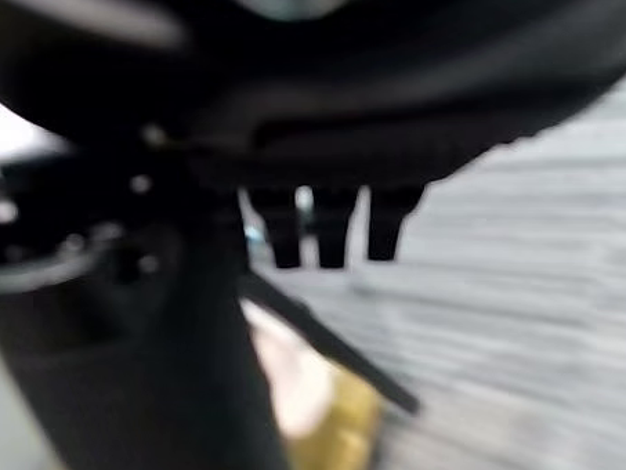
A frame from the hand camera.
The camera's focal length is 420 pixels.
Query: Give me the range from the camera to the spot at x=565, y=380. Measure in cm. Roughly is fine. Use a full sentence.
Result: The spot at x=565, y=380 appears at a camera distance of 53 cm.
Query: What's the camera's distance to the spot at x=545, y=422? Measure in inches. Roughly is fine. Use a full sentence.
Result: From the viewpoint of this photo, the spot at x=545, y=422 is 20 in away.
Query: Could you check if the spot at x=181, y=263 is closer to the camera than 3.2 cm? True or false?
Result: false
